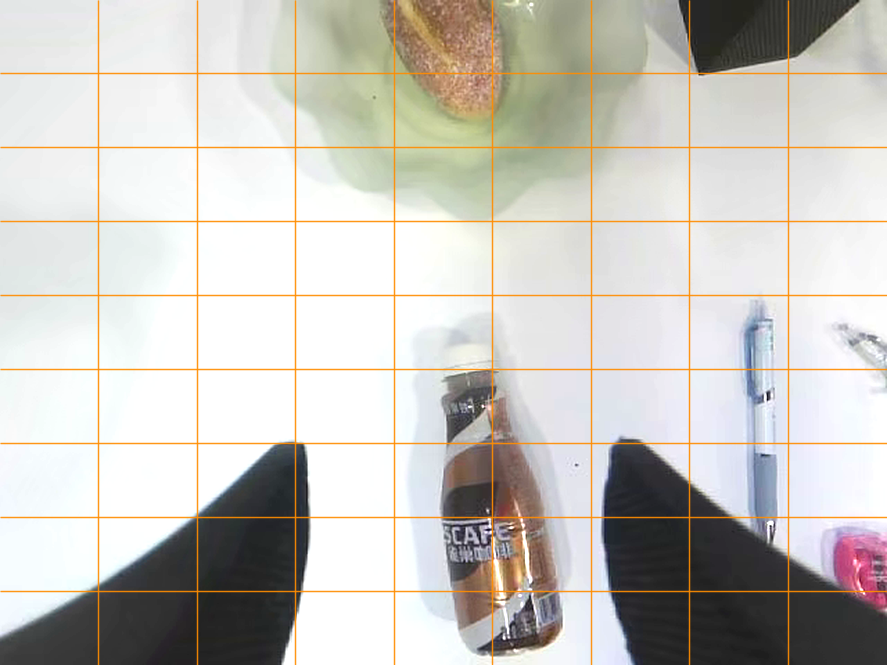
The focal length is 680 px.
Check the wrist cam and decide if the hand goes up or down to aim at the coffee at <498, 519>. Down
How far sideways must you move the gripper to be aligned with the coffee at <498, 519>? Right 25 mm
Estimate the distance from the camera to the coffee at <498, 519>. 361 mm
